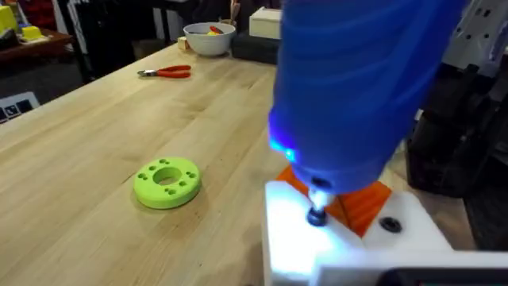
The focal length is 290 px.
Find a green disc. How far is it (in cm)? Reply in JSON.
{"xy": [166, 182], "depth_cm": 40.9}
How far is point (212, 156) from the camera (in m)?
0.465
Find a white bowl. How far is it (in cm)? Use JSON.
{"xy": [208, 37], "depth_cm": 79.9}
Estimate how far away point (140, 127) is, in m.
0.534
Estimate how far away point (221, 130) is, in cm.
52.8
